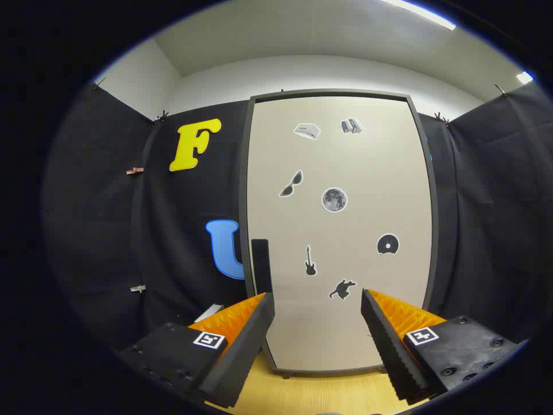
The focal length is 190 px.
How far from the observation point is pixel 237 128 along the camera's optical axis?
2.971 ft

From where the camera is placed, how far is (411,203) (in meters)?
0.287

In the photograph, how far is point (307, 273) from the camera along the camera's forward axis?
0.321m

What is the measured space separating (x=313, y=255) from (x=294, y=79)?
53.79 inches

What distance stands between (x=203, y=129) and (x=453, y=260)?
171.6 cm

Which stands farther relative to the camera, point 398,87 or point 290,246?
point 398,87

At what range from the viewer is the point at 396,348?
51 millimetres

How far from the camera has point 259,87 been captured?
3.461 feet

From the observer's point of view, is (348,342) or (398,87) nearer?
(348,342)

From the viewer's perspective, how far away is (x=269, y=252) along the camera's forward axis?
34.1 cm

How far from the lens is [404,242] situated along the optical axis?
282 millimetres

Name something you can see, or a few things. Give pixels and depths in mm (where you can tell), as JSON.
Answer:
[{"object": "small square marker", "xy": [209, 339], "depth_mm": 68}, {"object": "handle", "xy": [261, 266]}, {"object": "cabinet door", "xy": [341, 230], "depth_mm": 315}, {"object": "wooden table", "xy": [312, 392]}]

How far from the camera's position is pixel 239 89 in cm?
106.6

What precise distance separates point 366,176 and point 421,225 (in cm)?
15.4

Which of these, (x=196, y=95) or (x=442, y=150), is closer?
(x=442, y=150)

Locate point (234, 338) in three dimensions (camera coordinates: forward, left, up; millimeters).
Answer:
(80, 29, -82)

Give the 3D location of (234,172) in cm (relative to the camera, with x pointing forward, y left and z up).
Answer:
(87.4, 20.3, 19.1)

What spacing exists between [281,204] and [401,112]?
0.361 metres
